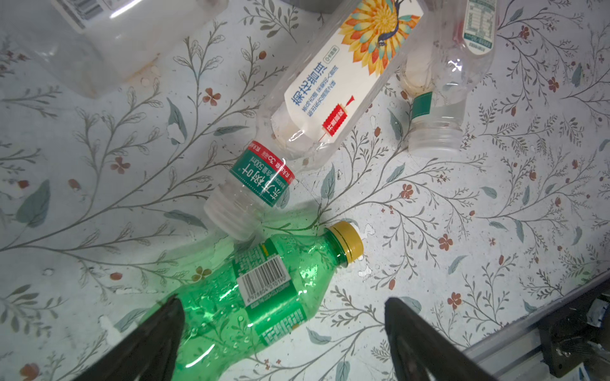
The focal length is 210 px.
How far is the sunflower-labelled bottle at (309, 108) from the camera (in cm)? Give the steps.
Real size ≈ 5.6 cm
Endpoints: (277, 84), (346, 135)
Size in the image = √((346 − 277)² + (135 − 84)²) = 86 px
Depth = focal length × real size ÷ size in the image = 210 × 5.6 ÷ 86 = 13.7 cm
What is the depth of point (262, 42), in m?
0.190
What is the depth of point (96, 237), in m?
0.162
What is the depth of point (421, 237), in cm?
22.9
